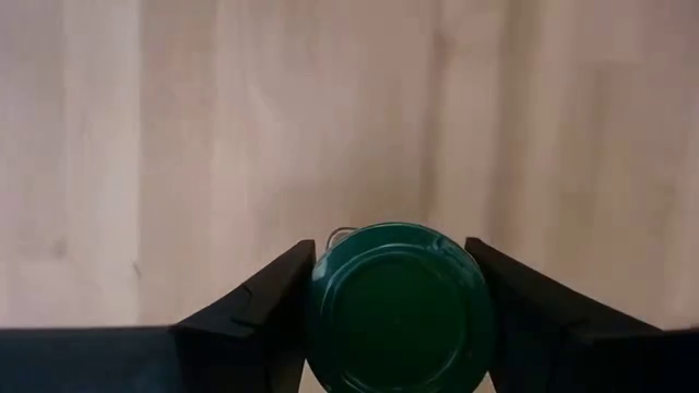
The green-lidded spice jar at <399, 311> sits 0.080 m from the camera.
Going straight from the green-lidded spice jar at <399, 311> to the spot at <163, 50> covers 0.226 m.
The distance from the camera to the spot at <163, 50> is 0.222 m.
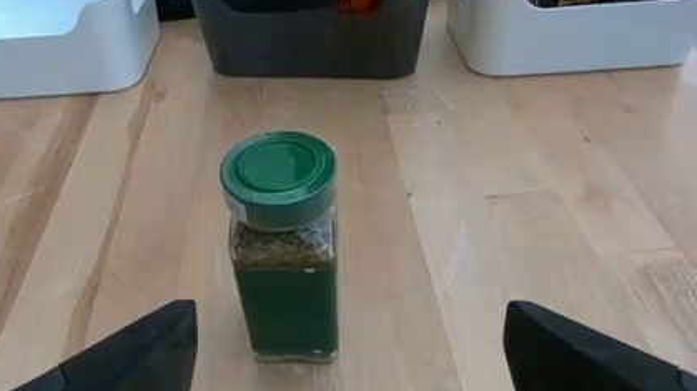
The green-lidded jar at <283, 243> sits 0.204 m from the camera.
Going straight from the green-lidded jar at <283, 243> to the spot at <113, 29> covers 0.311 m.
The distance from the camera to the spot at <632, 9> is 0.426 m.
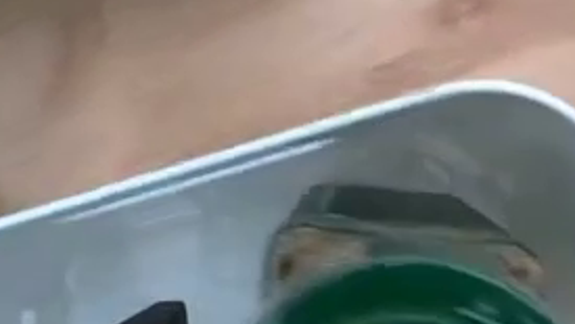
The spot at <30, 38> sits 0.194 m from the camera.
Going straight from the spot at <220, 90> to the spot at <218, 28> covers 0.017 m.
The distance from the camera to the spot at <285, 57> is 0.187 m.
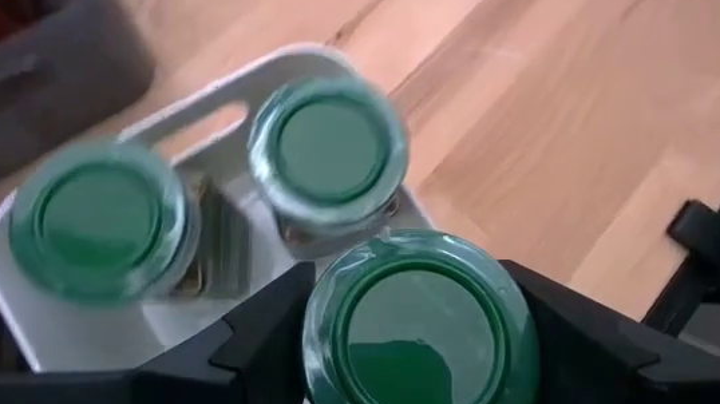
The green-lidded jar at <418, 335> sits 0.078 m from the camera.
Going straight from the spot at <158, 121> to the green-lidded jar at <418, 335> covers 0.122 m.
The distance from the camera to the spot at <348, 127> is 0.118 m.
